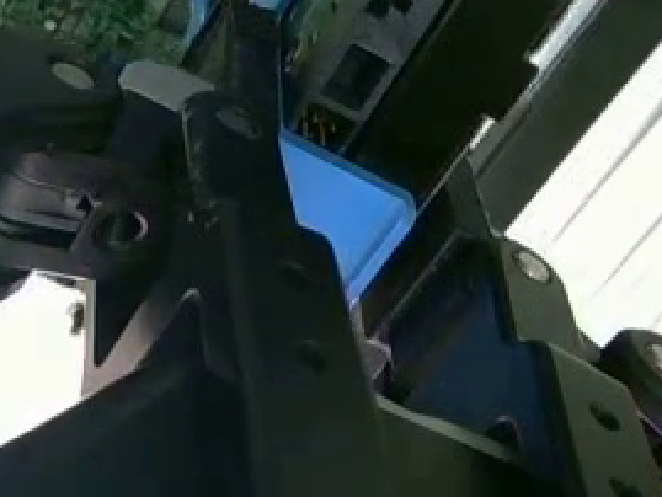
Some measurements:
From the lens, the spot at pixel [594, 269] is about 54.3 centimetres away.
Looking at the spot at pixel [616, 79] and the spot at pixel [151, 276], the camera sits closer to the spot at pixel [151, 276].
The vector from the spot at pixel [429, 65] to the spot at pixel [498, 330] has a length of 3.8 centimetres.
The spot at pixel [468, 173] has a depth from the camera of 14.2 centimetres.
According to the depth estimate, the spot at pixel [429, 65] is 13.1 centimetres from the camera.
